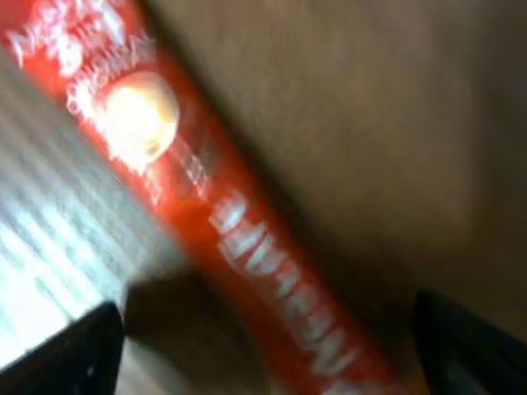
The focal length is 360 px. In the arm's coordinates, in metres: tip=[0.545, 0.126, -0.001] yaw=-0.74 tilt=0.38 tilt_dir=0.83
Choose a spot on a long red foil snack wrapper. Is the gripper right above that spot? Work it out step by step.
Long red foil snack wrapper: pixel (83, 47)
Spot straight below the gripper: (257, 326)
Gap right in the image ~ -0.041 m
Gap up in the image ~ 0.070 m
Image right, in the arm's axes = (cos(yaw), sin(yaw)) = (cos(-0.74), sin(-0.74)) = (0.738, -0.674)
Image up, in the arm's axes = (-sin(yaw), cos(yaw)) = (0.674, 0.738)
Move = gap right * image right + gap up * image up = -0.041 * (0.738, -0.674) + 0.070 * (0.674, 0.738) = (0.017, 0.079) m
Target = tip + move = (0.545, 0.126) + (0.017, 0.079) = (0.562, 0.205) m
Distance to move = sqrt(0.017**2 + 0.079**2) = 0.081 m
Lined up (within 0.02 m)? 0.081 >= 0.02, so no
